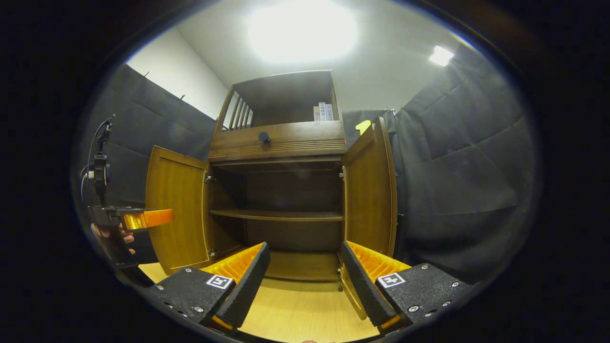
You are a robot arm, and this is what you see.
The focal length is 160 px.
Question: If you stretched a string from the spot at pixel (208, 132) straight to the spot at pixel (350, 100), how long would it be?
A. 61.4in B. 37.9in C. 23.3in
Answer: A

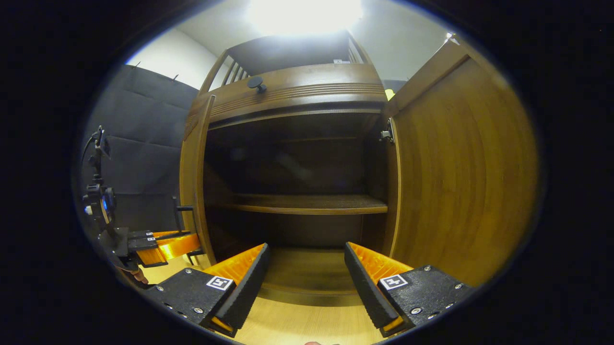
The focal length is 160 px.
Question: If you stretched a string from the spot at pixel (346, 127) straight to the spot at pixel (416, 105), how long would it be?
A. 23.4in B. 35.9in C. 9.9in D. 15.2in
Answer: C

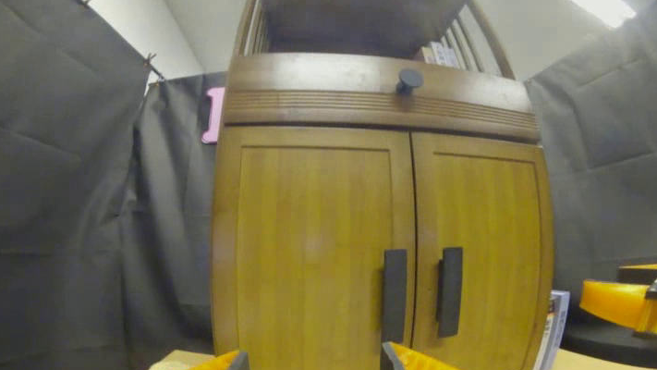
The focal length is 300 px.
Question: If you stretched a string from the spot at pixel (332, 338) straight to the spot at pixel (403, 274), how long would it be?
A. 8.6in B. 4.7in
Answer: B

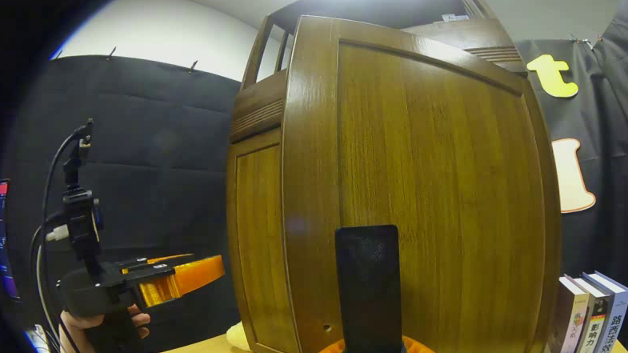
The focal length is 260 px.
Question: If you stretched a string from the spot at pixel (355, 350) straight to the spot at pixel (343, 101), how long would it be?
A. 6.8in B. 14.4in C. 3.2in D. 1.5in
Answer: A

